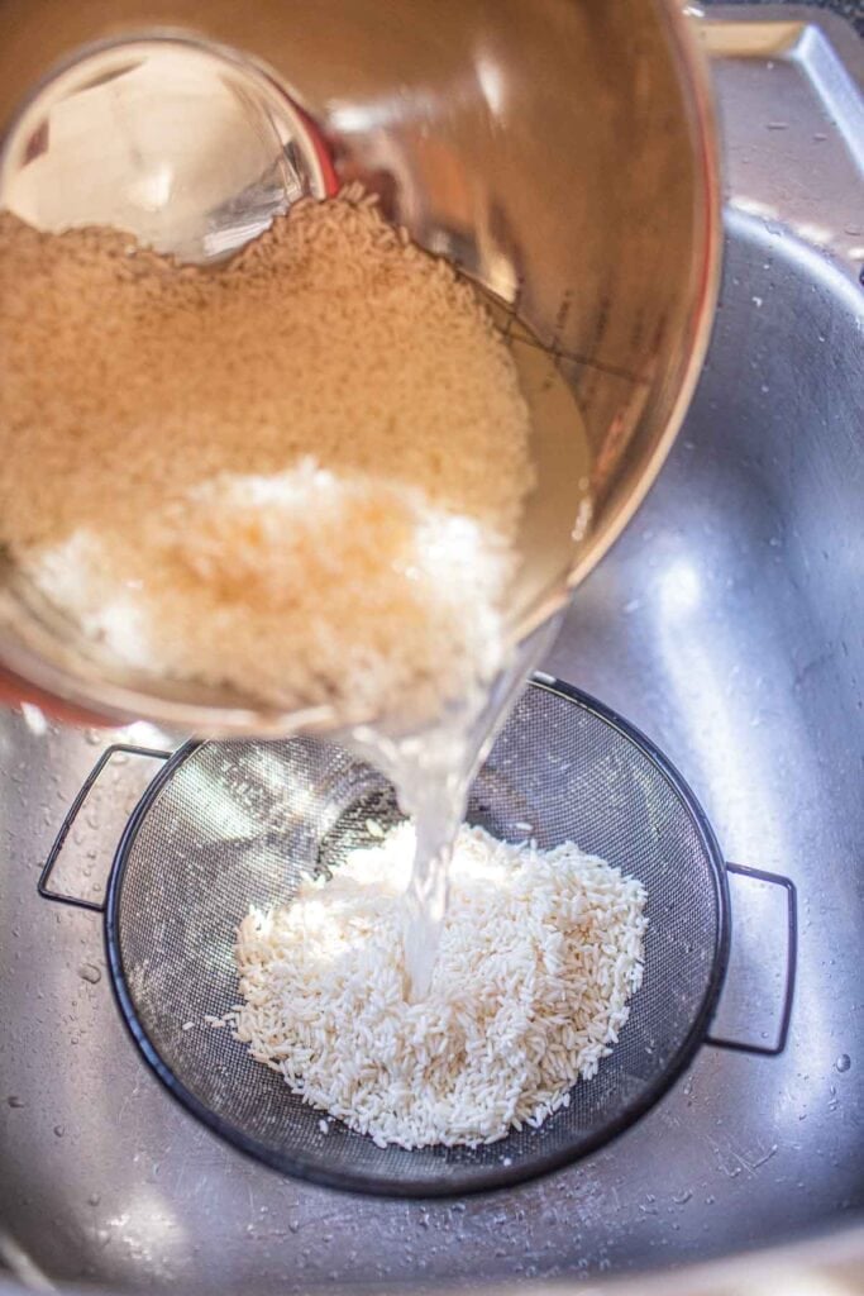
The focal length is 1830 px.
Of the pair the fine mesh strainer at pixel (x=309, y=827) and the spot at pixel (x=487, y=66), the one farther out is the fine mesh strainer at pixel (x=309, y=827).
The estimated distance from the strainer wire handle at pixel (x=791, y=970) to the fine mesh strainer at pixel (x=309, y=827) is 210 mm.
The vector from the black rim of strainer at pixel (x=493, y=1175) to the spot at pixel (x=185, y=1048) has a length of 123 mm.
